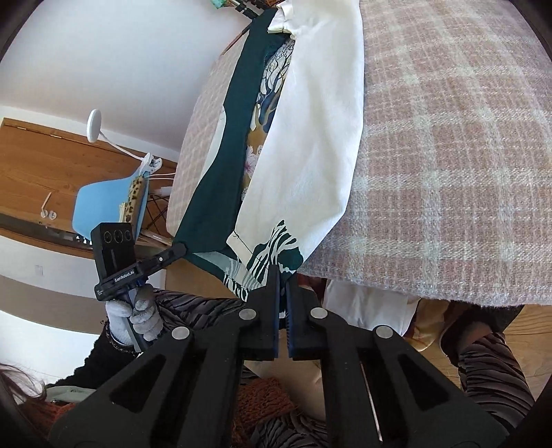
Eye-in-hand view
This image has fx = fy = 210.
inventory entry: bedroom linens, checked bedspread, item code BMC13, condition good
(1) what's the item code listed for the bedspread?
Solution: BMC13
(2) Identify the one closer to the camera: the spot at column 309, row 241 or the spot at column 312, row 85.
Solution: The spot at column 309, row 241
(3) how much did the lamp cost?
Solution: i can't tell the lamp's price from a photo.
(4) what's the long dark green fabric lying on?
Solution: on the bed
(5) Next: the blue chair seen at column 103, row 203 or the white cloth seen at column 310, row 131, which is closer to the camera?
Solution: The white cloth
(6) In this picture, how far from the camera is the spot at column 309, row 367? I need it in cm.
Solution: 31.1 cm
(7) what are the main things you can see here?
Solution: a bed, cloths, a blue chair, a wooden desk, a lamp and grippers
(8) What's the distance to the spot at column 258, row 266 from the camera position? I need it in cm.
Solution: 14.6 cm
